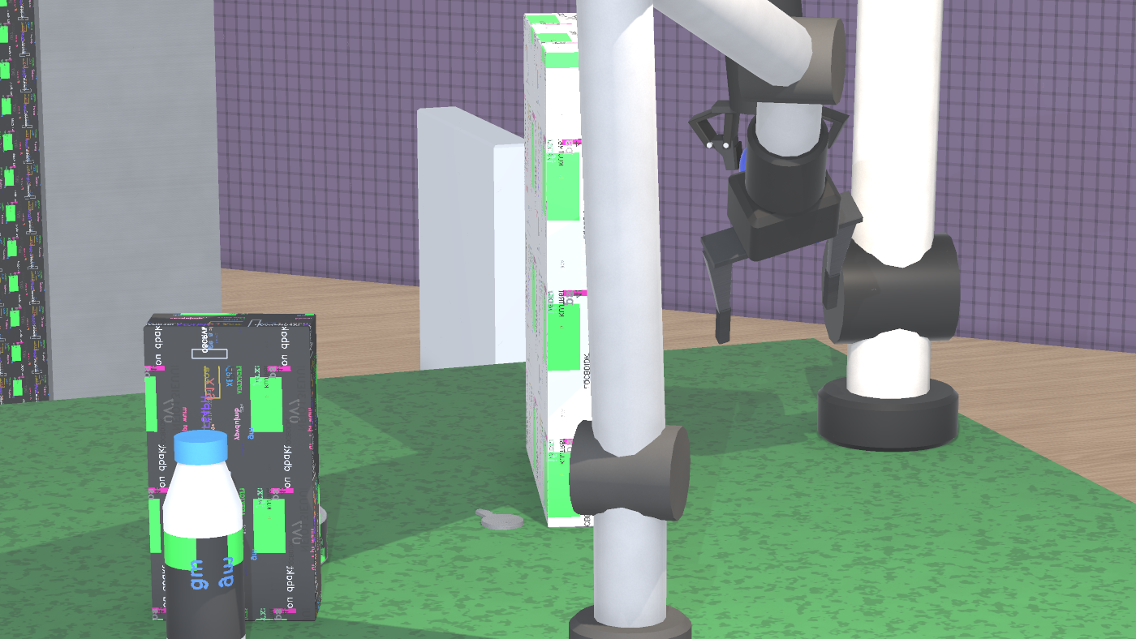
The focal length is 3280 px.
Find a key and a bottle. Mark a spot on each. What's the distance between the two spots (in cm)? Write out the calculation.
Key: at (499, 521), depth ≈ 215.7 cm
Bottle: at (203, 542), depth ≈ 184.8 cm
Offset across the image ≈ 16.0 cm
Depth offset = 215.7 - 184.8 = 30.9 cm
Straight-line distance = √(offset across the image² + depth offset²) = √(16.0² + 30.9²) = 34.8 cm
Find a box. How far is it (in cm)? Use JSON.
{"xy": [266, 443], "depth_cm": 193.3}
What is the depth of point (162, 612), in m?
1.956
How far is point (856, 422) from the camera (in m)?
2.340
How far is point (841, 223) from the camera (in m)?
2.147
